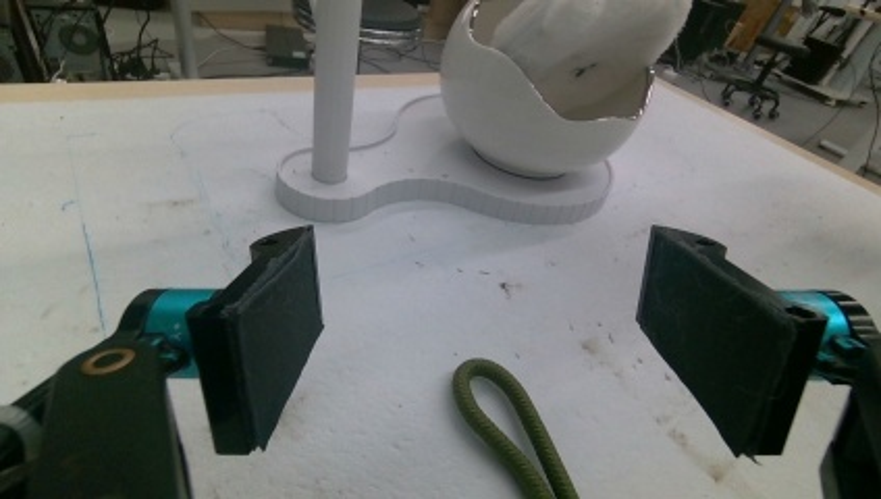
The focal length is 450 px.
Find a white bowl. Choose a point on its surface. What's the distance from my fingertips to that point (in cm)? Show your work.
Where the fingertips would meet: pixel (479, 279), depth ≈ 11.4 cm
White bowl: pixel (537, 142), depth ≈ 26.5 cm
Ahead = object depth − fingertip depth = 26.5 − 11.4 = 15.1 cm
Right of the fingertips ≈ 4.7 cm
Down from the fingertips ≈ -7.0 cm
Distance = √(ahead² + right² + down²) = √(15.1² + 4.7² + (-7.0)²) = 17.3 cm
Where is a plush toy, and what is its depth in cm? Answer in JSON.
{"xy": [582, 44], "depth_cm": 23.2}
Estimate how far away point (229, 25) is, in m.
2.178
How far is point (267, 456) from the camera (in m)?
0.149
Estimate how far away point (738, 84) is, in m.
3.279
